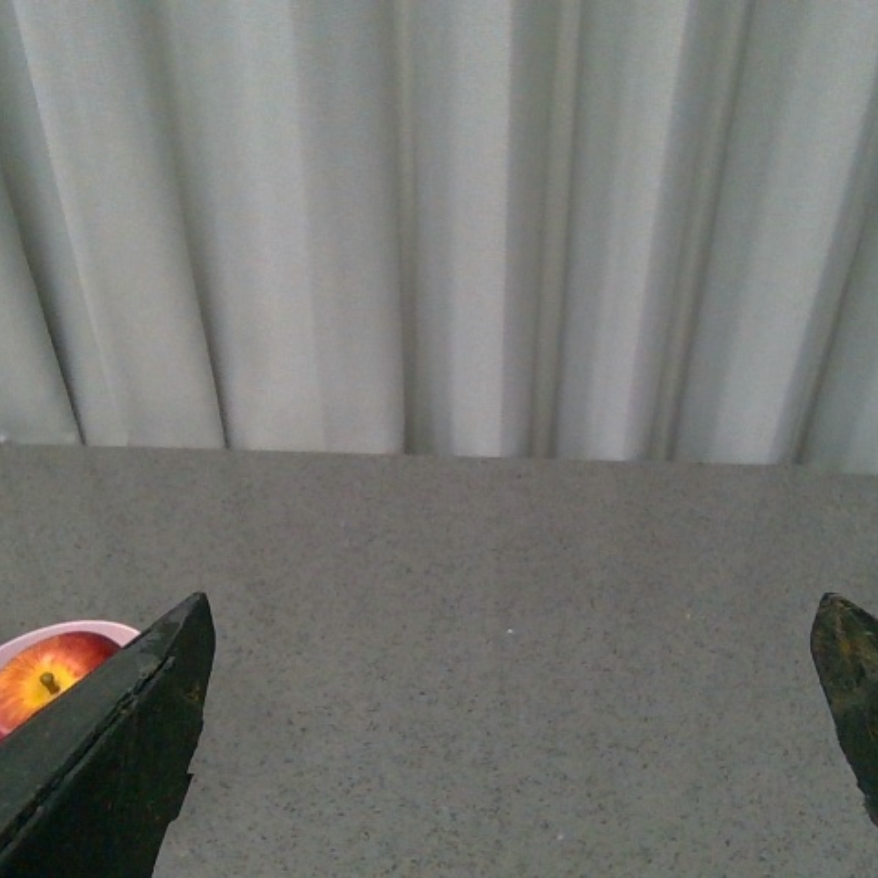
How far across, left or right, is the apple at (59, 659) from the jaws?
Left by 7.9 inches.
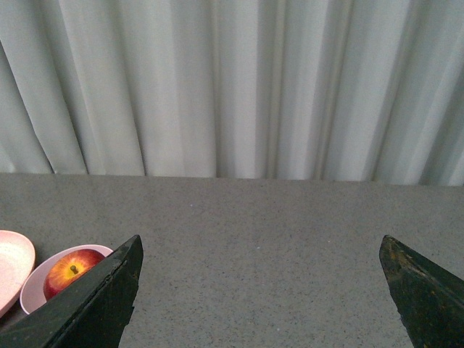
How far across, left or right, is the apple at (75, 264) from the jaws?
Left by 8.2 inches.
